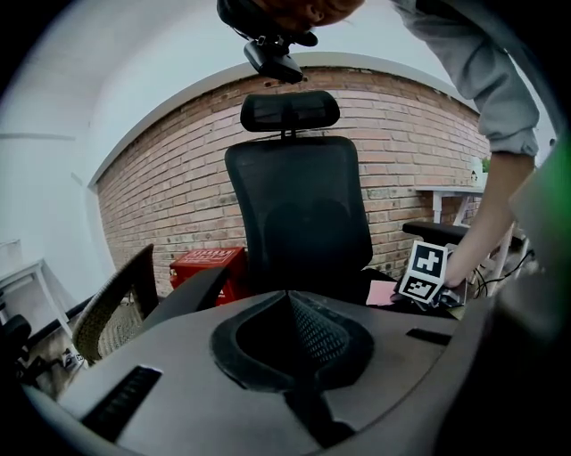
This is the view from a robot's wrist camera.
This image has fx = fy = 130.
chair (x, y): column 299, row 214
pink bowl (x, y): Pink bowl not found.
